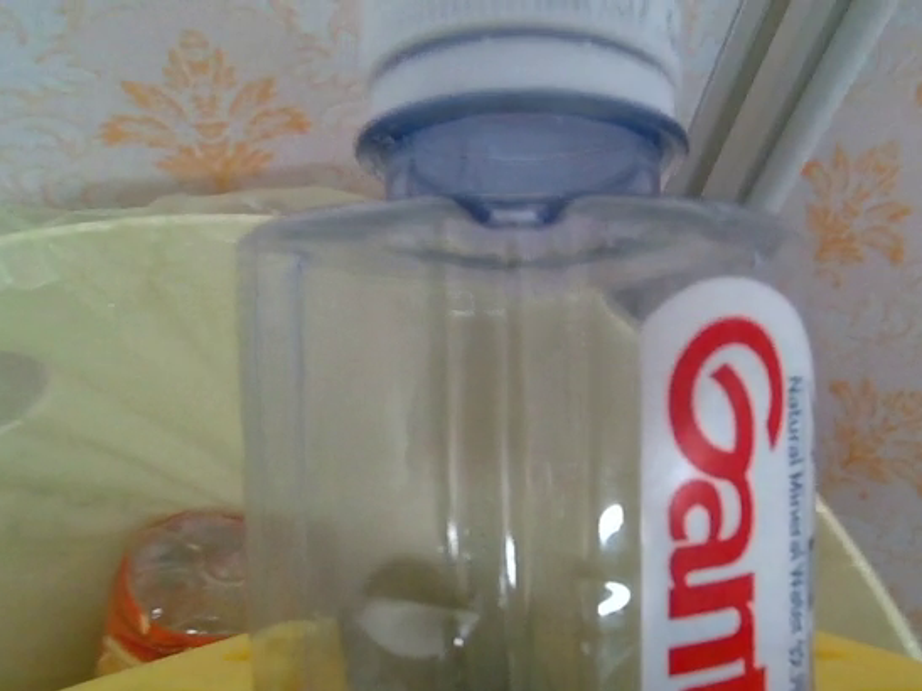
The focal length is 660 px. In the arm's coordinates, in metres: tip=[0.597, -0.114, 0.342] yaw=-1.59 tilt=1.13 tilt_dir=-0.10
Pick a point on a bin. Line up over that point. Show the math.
Bin: at (105, 388)
Spot straight below the gripper: (535, 646)
Error right in the image ~ -0.110 m
Error up in the image ~ 0.083 m
Image right, in the arm's axes = (cos(yaw), sin(yaw)) = (cos(-1.59), sin(-1.59)) = (-0.019, -1.000)
Image up, in the arm's axes = (-sin(yaw), cos(yaw)) = (1.000, -0.019)
Move = error right * image right + error up * image up = -0.110 * (-0.019, -1.000) + 0.083 * (1.000, -0.019) = (0.085, 0.108) m
Target = tip + move = (0.597, -0.114) + (0.085, 0.108) = (0.682, -0.006) m
Length of the move = sqrt(0.085**2 + 0.108**2) = 0.137 m
Lined up before the move (within 0.02 m)? 0.137 >= 0.02, so no
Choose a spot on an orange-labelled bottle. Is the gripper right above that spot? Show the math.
Orange-labelled bottle: at (181, 590)
Spot straight below the gripper: (535, 646)
Error right in the image ~ -0.095 m
Error up in the image ~ 0.053 m
Image right, in the arm's axes = (cos(yaw), sin(yaw)) = (cos(-1.59), sin(-1.59)) = (-0.019, -1.000)
Image up, in the arm's axes = (-sin(yaw), cos(yaw)) = (1.000, -0.019)
Move = error right * image right + error up * image up = -0.095 * (-0.019, -1.000) + 0.053 * (1.000, -0.019) = (0.055, 0.094) m
Target = tip + move = (0.597, -0.114) + (0.055, 0.094) = (0.652, -0.020) m
Length of the move = sqrt(0.055**2 + 0.094**2) = 0.109 m
Lined up (within 0.02 m)? 0.109 >= 0.02, so no
